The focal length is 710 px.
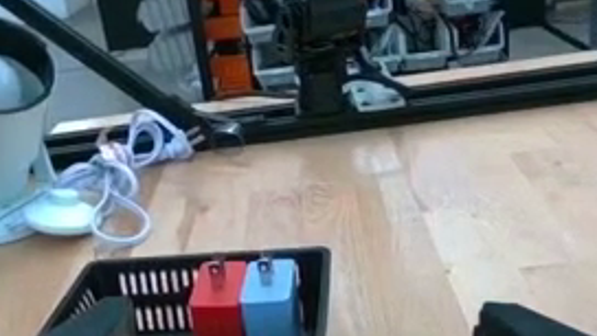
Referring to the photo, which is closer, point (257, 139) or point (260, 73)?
point (257, 139)

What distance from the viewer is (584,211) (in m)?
0.537

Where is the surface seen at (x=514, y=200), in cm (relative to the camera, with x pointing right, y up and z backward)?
(16.6, -2.6, -56.9)

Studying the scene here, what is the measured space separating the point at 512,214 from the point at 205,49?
7.922 feet

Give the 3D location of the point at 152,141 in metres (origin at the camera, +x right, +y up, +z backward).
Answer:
(-0.156, 0.028, -0.746)

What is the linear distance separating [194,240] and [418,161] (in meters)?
0.225

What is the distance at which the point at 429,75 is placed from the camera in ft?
2.975

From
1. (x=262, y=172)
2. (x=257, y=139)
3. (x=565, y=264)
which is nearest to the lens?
(x=565, y=264)

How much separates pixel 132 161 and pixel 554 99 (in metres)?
0.436

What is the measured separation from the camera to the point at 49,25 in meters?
0.709

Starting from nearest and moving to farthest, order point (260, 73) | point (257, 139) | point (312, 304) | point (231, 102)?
point (312, 304), point (257, 139), point (231, 102), point (260, 73)

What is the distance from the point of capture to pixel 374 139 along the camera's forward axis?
0.735 meters

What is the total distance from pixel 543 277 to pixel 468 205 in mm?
118

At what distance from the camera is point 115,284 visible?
436 millimetres

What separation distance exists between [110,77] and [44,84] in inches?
5.35

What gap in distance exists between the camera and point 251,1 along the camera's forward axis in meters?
2.663

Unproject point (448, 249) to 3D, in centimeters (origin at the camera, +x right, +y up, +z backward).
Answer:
(10.4, -5.8, -51.0)

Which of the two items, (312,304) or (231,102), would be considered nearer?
(312,304)

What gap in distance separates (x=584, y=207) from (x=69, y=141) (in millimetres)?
543

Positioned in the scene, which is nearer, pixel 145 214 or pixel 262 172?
pixel 145 214

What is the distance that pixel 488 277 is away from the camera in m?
0.468

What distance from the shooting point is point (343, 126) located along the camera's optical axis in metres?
0.761

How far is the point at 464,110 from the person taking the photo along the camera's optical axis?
76.2 cm
